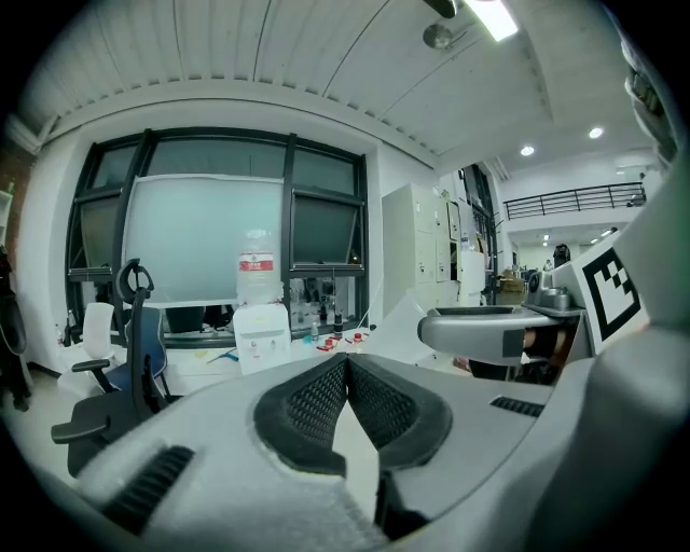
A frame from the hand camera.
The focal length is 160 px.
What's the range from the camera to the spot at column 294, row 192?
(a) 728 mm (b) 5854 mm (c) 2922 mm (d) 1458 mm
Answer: d
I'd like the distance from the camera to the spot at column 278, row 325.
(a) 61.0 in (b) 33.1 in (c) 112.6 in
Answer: b
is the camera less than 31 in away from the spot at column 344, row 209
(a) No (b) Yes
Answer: a
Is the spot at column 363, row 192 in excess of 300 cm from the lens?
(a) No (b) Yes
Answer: a
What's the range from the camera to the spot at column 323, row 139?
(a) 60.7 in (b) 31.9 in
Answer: a
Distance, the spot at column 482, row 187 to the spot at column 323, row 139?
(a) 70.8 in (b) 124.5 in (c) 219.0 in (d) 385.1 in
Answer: c
